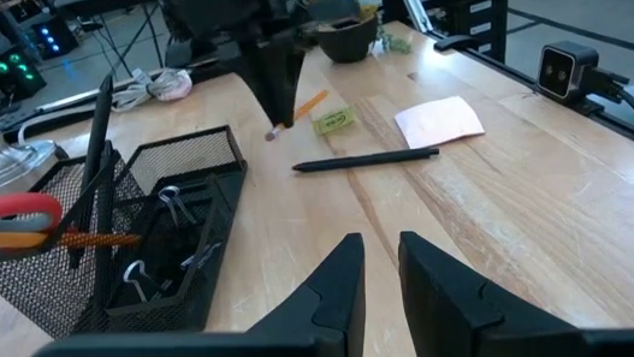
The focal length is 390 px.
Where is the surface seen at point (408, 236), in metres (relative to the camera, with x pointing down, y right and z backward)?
(0.015, 0.024, -0.103)

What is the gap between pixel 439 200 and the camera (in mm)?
316

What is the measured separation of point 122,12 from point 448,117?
1237mm

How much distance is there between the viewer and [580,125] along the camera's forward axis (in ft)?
1.130

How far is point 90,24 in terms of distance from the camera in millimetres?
1327

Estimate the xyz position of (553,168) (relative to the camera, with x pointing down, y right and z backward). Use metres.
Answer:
(-0.008, 0.196, -0.309)

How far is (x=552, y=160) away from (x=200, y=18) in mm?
307

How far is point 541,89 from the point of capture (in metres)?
0.399

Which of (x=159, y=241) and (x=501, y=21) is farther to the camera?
(x=501, y=21)

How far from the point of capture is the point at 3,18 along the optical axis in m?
4.829

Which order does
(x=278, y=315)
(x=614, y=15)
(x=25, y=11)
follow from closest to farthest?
(x=278, y=315), (x=614, y=15), (x=25, y=11)

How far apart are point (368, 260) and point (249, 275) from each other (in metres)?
0.093

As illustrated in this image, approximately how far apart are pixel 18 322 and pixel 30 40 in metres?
6.103

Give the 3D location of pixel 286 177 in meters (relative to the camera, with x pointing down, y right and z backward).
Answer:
(-0.001, -0.030, -0.399)

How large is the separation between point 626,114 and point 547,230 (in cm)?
16.6

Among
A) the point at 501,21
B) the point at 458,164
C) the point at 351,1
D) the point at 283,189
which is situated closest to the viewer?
the point at 351,1

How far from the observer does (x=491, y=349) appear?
0.171ft

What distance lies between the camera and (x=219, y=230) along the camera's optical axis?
33.2cm

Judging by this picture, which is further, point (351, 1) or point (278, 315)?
point (351, 1)

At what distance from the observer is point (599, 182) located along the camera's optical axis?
0.937 ft

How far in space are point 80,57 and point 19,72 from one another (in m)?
1.090

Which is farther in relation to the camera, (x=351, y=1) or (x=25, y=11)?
(x=25, y=11)

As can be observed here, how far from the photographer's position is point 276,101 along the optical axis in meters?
0.360
